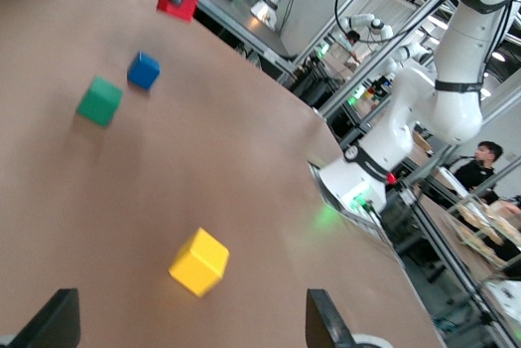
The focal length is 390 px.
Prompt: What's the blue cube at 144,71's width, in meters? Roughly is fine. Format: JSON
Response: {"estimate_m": 0.06}

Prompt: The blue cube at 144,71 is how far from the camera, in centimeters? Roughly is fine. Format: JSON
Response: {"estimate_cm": 77}

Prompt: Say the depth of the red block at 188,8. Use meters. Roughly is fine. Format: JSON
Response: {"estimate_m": 0.73}

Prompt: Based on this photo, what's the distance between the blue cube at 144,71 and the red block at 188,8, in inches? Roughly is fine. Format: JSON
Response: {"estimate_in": 6}

